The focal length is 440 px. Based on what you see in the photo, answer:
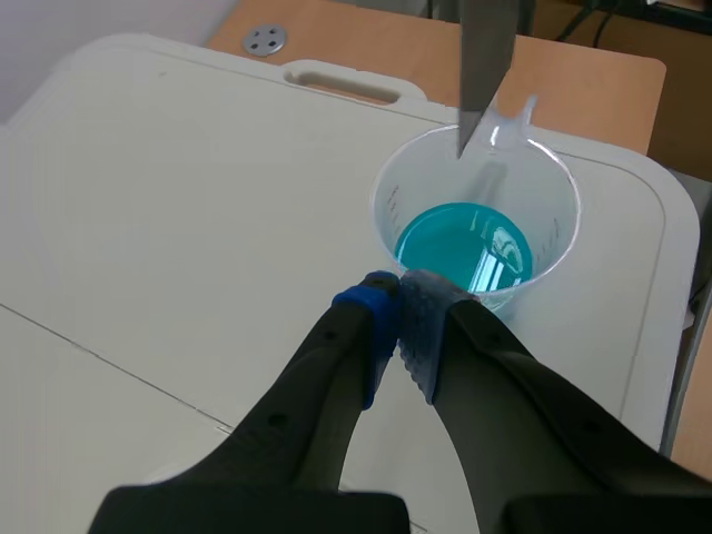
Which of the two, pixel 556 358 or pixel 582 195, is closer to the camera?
pixel 556 358

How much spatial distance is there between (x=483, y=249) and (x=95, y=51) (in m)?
0.435

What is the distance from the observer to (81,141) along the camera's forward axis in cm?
38.3

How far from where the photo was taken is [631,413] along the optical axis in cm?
23.1

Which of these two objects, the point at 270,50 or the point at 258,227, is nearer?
the point at 258,227

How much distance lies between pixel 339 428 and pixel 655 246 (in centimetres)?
27.2

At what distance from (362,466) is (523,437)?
19.5 centimetres

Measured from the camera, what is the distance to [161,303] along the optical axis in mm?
304

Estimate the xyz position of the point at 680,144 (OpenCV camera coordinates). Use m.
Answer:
(0.665, -0.273, 0.898)

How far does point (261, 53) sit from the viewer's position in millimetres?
753

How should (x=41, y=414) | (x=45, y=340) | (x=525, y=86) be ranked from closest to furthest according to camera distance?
(x=41, y=414), (x=45, y=340), (x=525, y=86)

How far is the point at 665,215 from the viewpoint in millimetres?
275

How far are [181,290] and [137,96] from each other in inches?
8.42

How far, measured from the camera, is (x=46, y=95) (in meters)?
0.417

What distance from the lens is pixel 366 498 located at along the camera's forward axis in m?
0.041

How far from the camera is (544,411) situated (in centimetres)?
6.2

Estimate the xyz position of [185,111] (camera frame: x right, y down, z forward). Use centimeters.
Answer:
(-15.3, -14.4, 38.2)
